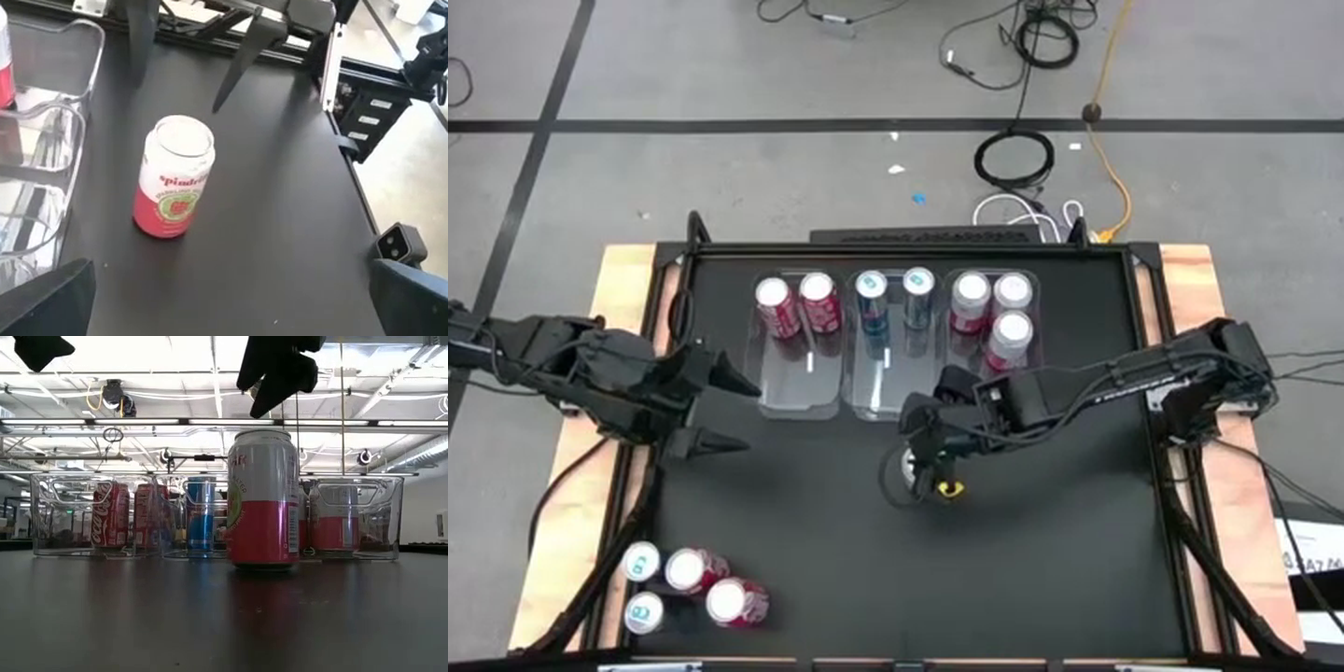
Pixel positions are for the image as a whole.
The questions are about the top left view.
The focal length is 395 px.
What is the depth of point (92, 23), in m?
0.654
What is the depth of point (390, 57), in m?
3.374
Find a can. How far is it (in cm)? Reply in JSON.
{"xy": [171, 177], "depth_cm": 35.4}
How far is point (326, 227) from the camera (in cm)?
48.9
